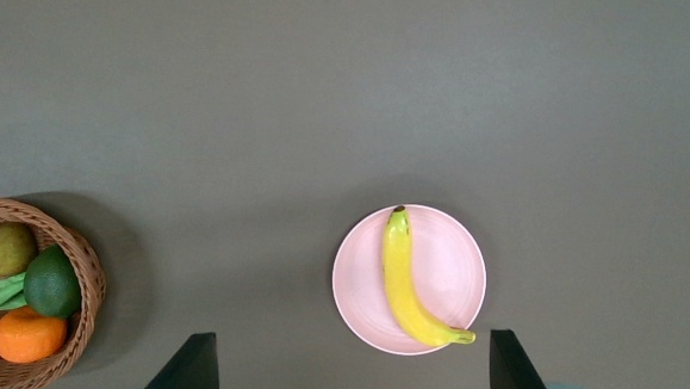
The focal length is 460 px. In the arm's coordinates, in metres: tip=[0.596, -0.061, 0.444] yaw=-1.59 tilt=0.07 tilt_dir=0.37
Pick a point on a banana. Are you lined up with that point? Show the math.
Banana: pixel (417, 321)
Going straight down, the gripper lands at: (382, 200)
Gap right in the image: about 0.043 m
Gap up in the image: about -0.153 m
Image right, in the arm's axes = (cos(yaw), sin(yaw)) = (cos(-1.59), sin(-1.59)) = (-0.019, -1.000)
Image up, in the arm's axes = (-sin(yaw), cos(yaw)) = (1.000, -0.019)
Move = gap right * image right + gap up * image up = 0.043 * (-0.019, -1.000) + (-0.153) * (1.000, -0.019) = (-0.154, -0.040) m
Goal = tip + move = (0.596, -0.061) + (-0.154, -0.040) = (0.442, -0.101) m
Length of the move = sqrt((-0.154)^2 + (-0.040)^2) = 0.159 m
Lined up (within 0.02 m)? 0.159 >= 0.02, so no
